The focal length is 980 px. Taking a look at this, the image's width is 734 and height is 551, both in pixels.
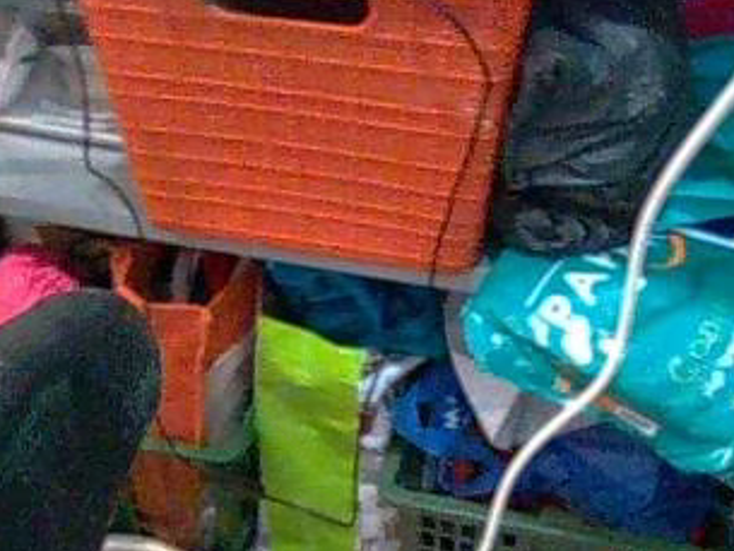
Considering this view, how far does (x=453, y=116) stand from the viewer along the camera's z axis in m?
0.59

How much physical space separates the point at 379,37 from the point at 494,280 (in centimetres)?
18.3

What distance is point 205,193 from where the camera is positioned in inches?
27.08

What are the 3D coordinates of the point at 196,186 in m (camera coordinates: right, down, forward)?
(-0.120, -0.062, 0.687)

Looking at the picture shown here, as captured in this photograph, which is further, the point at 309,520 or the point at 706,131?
the point at 309,520

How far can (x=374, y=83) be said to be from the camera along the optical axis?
23.28 inches

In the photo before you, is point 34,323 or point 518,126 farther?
point 518,126

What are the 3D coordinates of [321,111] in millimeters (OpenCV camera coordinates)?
(-29, -103, 615)

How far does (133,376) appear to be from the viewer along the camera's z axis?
0.10 metres

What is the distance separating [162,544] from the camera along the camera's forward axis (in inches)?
36.12

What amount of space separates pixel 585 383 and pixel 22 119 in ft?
1.75

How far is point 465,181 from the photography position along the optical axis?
0.62 meters

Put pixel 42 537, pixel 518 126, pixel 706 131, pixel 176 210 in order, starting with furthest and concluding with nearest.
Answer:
pixel 176 210 > pixel 518 126 > pixel 706 131 > pixel 42 537

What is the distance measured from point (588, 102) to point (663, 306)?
137 millimetres

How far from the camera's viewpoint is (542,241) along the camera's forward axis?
65.1 cm

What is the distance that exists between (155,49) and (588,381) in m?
0.35

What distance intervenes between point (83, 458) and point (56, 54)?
81.4 centimetres

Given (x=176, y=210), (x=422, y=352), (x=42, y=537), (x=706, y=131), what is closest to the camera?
(x=42, y=537)

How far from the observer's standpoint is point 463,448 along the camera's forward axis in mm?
825

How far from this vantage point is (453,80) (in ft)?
1.89

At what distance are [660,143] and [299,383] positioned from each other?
35.2 centimetres

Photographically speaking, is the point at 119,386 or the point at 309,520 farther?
the point at 309,520

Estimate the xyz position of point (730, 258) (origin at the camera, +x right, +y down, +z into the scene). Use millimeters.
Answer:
(245, -11, 651)
